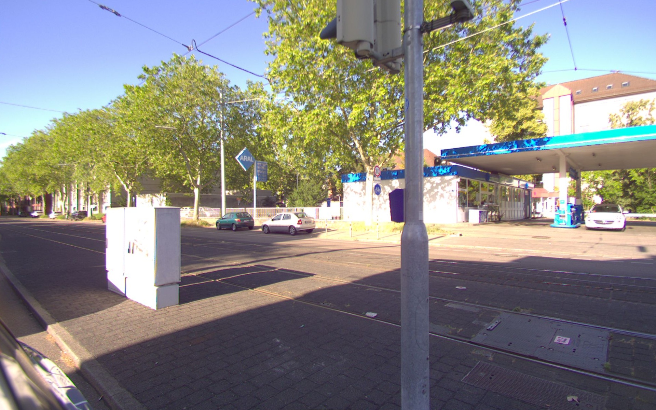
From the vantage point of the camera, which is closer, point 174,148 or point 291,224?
point 291,224

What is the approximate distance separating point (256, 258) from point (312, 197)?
22.2m

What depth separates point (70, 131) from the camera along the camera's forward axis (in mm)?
48742

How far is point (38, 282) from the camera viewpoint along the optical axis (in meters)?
6.77

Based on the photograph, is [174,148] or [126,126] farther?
[174,148]

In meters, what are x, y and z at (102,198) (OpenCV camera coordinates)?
(-41.89, -0.97, 64.84)

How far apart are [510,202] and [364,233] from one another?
20724 millimetres

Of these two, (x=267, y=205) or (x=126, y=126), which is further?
(x=267, y=205)

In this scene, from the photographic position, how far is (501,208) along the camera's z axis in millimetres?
31139

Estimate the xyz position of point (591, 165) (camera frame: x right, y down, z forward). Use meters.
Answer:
(21.68, -2.96, 27.49)

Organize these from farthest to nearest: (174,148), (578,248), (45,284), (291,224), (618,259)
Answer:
(174,148), (291,224), (578,248), (618,259), (45,284)

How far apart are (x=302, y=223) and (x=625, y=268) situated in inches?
614

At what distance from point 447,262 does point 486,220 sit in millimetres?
17638

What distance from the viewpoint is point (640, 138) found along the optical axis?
1665cm

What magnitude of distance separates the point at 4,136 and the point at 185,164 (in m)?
12.7

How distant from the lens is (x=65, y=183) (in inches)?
2513

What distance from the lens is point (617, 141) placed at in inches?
677

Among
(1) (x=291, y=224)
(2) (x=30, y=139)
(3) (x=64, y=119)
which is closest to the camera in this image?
(1) (x=291, y=224)

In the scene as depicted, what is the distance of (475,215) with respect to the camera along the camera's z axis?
23.5 meters

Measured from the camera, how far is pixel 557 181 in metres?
49.2

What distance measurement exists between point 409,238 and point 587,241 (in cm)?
733

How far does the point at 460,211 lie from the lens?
76.0 ft

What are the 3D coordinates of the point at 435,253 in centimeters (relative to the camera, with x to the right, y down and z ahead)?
(364, 156, 1102)
